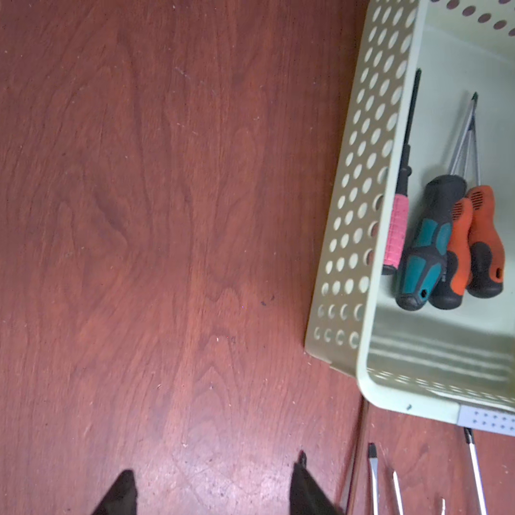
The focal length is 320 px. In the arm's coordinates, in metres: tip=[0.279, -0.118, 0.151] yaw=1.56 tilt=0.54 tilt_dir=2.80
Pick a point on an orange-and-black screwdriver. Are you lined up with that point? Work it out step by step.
Orange-and-black screwdriver: at (487, 250)
Where the gripper would land: (180, 376)
Gap right in the image ≈ 0.234 m
Gap up in the image ≈ 0.088 m
Image right, in the arm's axes = (cos(yaw), sin(yaw)) = (cos(1.56), sin(1.56)) = (0.011, 1.000)
Image up, in the arm's axes = (-sin(yaw), cos(yaw)) = (-1.000, 0.011)
Move = gap right · image right + gap up · image up = 0.234 · (0.011, 1.000) + 0.088 · (-1.000, 0.011) = (-0.085, 0.235) m
Goal = tip + move = (0.279, -0.118) + (-0.085, 0.235) = (0.194, 0.117) m
Length of the move = √((-0.085)² + 0.235²) = 0.250 m
Lined up (within 0.02 m)? 0.250 ≥ 0.02, so no
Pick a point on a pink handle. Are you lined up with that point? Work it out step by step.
Pink handle: at (397, 255)
Where the gripper would land: (180, 376)
Gap right in the image ≈ 0.157 m
Gap up in the image ≈ 0.083 m
Image right, in the arm's axes = (cos(yaw), sin(yaw)) = (cos(1.56), sin(1.56)) = (0.011, 1.000)
Image up, in the arm's axes = (-sin(yaw), cos(yaw)) = (-1.000, 0.011)
Move = gap right · image right + gap up · image up = 0.157 · (0.011, 1.000) + 0.083 · (-1.000, 0.011) = (-0.081, 0.158) m
Goal = tip + move = (0.279, -0.118) + (-0.081, 0.158) = (0.198, 0.040) m
Length of the move = √((-0.081)² + 0.158²) = 0.178 m
Lined up (within 0.02 m)? 0.178 ≥ 0.02, so no
